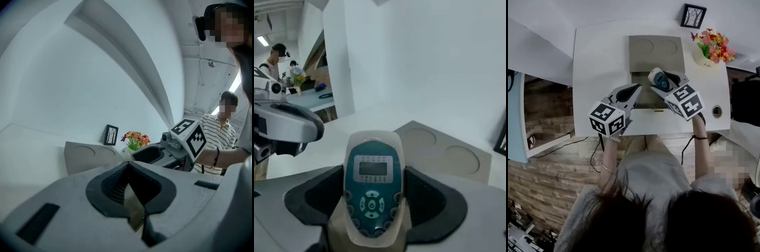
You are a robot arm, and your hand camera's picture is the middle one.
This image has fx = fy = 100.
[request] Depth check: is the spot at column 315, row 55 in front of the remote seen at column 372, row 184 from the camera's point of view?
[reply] nope
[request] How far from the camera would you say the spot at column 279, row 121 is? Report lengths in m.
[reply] 0.080m from the camera.
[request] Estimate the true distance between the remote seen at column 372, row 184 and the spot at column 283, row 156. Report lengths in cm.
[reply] I'd say 35.9cm.
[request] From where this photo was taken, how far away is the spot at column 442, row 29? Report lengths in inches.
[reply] About 9.8in.
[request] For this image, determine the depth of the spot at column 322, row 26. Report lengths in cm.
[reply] Depth: 65.0cm.
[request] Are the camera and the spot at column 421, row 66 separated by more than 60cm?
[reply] nope
